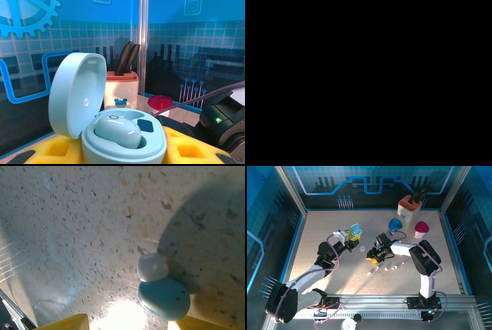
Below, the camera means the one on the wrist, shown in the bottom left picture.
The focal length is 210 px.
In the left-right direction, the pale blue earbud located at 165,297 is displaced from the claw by 0.5 inches right.
